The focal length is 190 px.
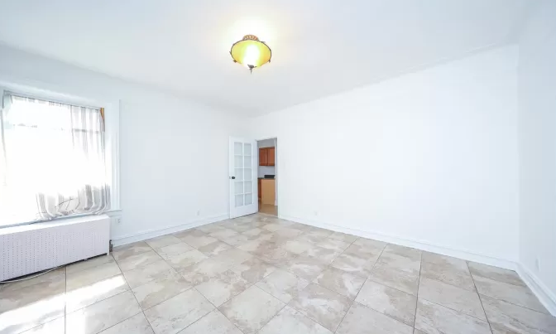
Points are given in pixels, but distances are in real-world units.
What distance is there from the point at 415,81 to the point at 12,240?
225 inches

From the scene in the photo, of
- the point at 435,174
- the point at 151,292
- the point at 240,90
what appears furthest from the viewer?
the point at 240,90

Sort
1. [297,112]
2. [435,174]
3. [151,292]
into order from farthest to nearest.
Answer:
1. [297,112]
2. [435,174]
3. [151,292]

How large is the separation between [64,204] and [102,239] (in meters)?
0.74

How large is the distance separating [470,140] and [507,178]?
1.95 ft

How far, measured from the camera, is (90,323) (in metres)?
1.49

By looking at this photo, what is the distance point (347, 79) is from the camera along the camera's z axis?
326cm

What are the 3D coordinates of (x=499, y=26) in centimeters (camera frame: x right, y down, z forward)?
(234, -150, 214)

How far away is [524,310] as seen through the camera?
5.83 ft

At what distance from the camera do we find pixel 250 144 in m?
5.32

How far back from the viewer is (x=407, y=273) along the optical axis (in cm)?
234

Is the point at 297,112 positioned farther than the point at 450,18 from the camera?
Yes

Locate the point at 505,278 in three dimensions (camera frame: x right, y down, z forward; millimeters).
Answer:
(2563, 1257, 2284)

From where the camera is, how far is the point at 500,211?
2.52m

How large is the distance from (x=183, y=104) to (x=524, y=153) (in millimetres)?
5189

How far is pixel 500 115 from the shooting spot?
2.51 meters

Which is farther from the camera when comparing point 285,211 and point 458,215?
point 285,211

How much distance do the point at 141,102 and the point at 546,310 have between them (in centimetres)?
562

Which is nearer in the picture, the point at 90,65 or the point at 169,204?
the point at 90,65

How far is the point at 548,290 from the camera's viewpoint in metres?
1.83

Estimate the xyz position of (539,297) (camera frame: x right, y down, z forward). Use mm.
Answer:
(2457, 1240, 1927)

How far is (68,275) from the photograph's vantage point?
2173 millimetres

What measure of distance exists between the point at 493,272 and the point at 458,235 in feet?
1.55
